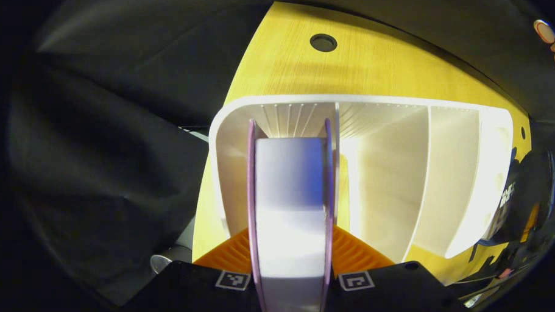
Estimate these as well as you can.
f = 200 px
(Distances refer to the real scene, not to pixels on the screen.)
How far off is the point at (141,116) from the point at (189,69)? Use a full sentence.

The actual distance between the point at (189,69) and the point at (141,116) is close to 19 cm.

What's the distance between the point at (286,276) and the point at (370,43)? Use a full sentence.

The point at (370,43) lies at a distance from the point at (286,276) of about 46 cm.

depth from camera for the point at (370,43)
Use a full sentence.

Seen from the camera, the point at (370,43) lies at a depth of 32 cm.

